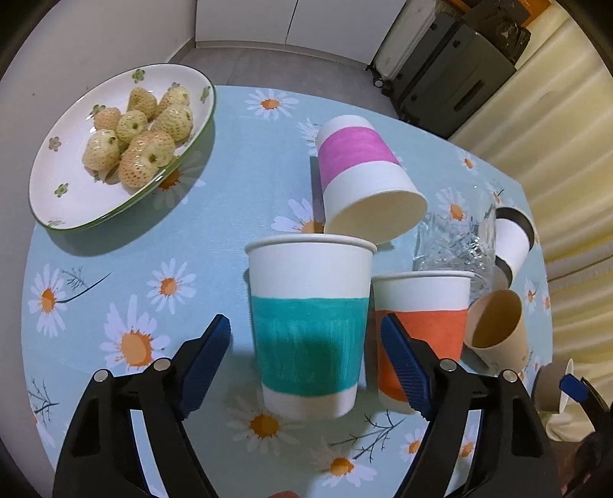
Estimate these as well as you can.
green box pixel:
not in frame
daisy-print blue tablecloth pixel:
(215,245)
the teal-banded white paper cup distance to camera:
10.1 cm
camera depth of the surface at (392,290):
13.4 cm
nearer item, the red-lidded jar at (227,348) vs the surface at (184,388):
no red-lidded jar in this image
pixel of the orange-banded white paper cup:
(420,326)
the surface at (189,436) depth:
11.4 cm
